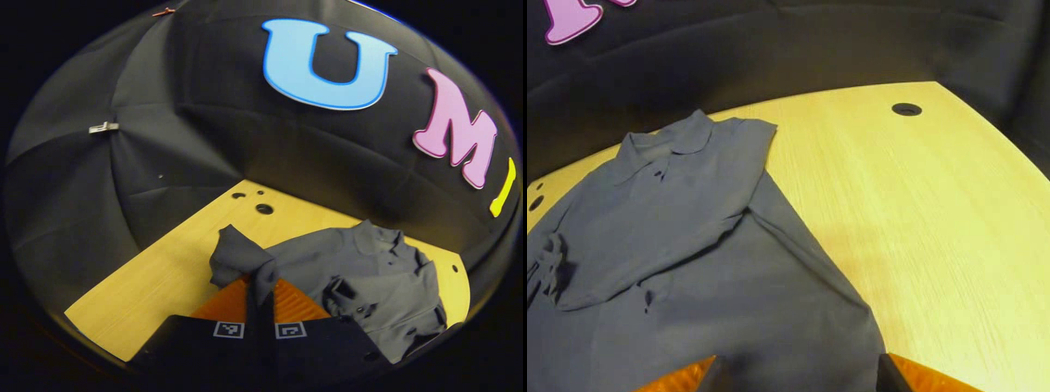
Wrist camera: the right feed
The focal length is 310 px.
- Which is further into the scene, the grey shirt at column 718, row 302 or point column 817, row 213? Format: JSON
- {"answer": "point column 817, row 213"}
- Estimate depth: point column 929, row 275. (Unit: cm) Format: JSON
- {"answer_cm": 25.7}
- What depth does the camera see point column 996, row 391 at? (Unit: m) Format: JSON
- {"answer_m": 0.149}
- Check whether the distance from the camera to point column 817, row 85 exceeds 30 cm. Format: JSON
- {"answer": true}
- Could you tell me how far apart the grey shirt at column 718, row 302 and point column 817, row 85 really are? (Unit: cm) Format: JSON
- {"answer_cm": 51.3}
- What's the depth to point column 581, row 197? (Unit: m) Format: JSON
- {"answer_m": 0.473}
